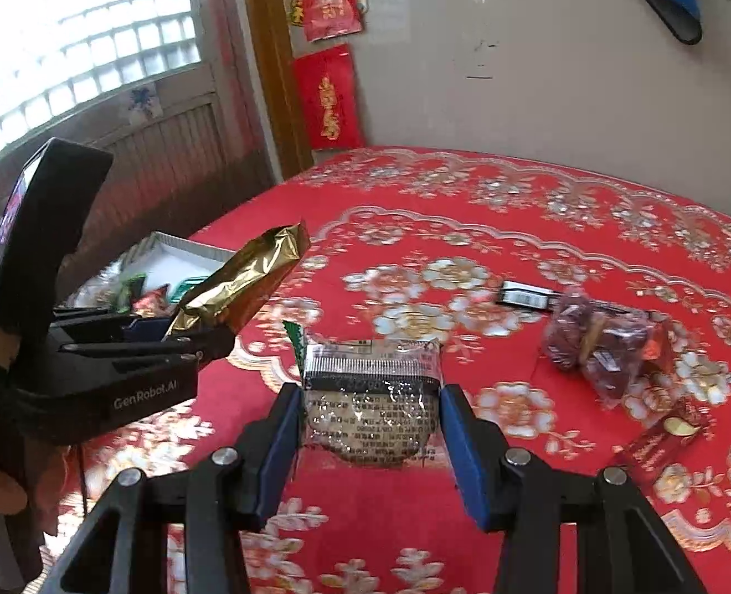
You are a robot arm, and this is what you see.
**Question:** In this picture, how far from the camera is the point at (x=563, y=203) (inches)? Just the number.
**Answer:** 15.8

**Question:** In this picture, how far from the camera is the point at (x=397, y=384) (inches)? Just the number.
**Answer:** 4.5

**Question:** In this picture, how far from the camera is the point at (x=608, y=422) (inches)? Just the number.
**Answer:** 6.6

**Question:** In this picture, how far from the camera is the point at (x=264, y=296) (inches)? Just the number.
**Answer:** 8.1

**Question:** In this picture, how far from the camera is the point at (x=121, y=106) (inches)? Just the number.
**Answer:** 17.9

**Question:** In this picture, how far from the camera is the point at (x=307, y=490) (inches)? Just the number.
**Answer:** 6.8

